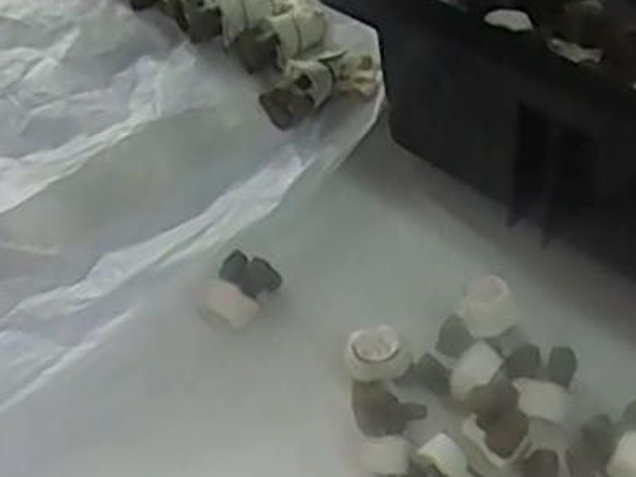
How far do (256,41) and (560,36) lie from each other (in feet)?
0.44

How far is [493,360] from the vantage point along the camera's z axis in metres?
0.31

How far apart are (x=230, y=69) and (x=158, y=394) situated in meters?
0.15

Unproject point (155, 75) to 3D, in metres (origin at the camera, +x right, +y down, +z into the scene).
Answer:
(-0.073, -0.073, 0.411)

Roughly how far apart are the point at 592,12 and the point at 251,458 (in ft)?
0.68

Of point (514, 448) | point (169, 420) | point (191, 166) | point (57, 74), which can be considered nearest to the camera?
point (514, 448)

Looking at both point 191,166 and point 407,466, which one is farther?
point 191,166

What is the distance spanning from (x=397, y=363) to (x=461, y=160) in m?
0.12

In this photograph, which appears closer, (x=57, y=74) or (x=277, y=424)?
(x=277, y=424)

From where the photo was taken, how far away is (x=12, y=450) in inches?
12.86

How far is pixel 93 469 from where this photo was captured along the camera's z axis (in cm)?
32.4

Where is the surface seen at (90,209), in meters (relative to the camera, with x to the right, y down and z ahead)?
(-0.089, -0.011, 0.361)

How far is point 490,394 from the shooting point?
0.30m

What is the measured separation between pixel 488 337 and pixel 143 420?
0.13 metres

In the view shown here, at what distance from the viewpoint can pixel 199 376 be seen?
0.34 metres

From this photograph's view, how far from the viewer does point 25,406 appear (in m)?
0.33

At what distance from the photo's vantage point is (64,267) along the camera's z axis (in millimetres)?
352

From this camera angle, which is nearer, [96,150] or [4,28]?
[96,150]

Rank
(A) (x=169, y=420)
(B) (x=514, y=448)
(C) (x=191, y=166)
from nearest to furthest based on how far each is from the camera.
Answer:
(B) (x=514, y=448) → (A) (x=169, y=420) → (C) (x=191, y=166)

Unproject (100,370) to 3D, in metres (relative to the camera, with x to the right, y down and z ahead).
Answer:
(-0.079, 0.048, 0.336)

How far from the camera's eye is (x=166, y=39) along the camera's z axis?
412 mm

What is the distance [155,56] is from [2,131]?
7.3cm

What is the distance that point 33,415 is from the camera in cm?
33.0
